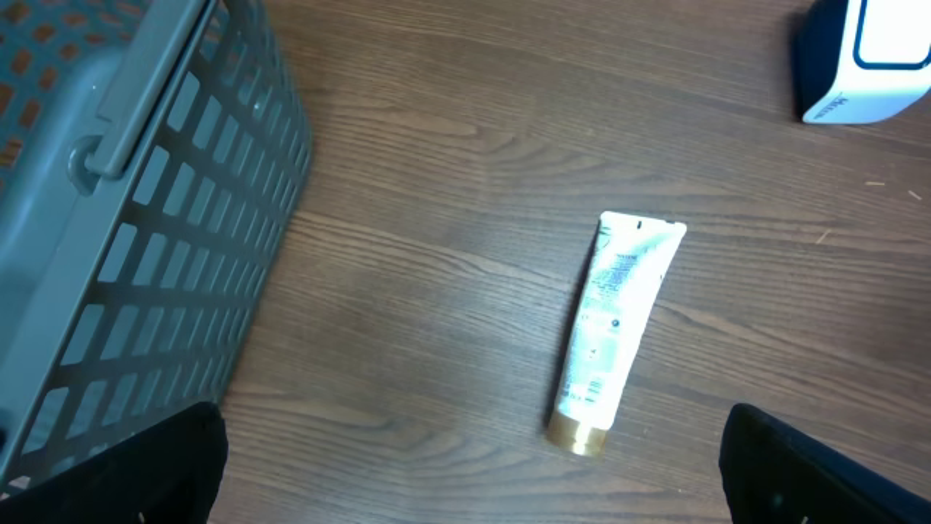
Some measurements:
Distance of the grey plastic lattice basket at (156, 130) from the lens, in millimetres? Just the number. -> 190
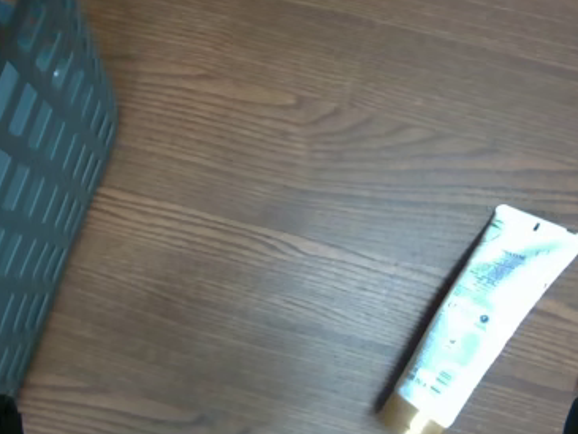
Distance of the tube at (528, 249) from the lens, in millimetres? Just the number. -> 410
